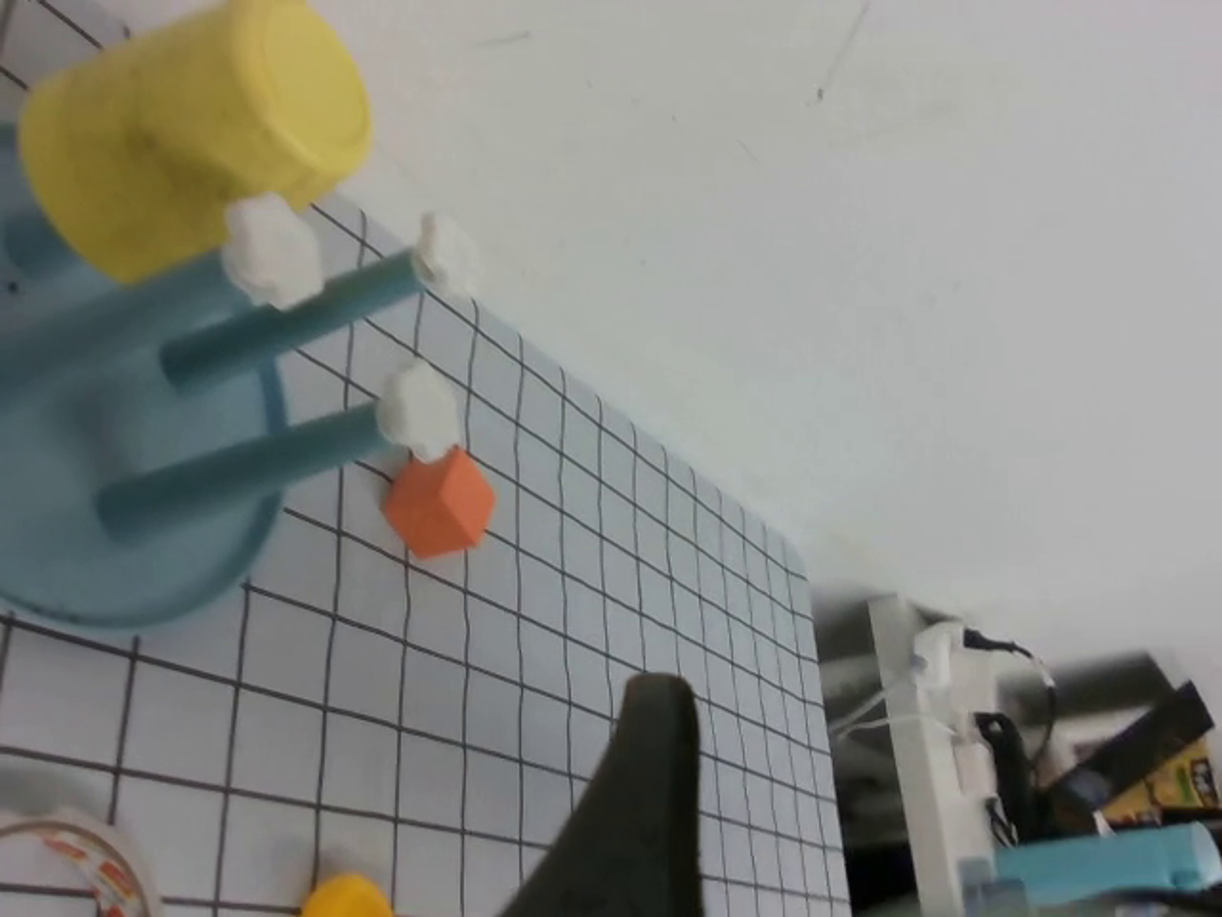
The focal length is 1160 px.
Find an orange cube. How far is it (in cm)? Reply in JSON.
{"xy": [440, 507], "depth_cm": 55.4}
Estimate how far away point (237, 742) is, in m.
0.466
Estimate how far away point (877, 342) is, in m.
0.723
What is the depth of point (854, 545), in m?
0.963
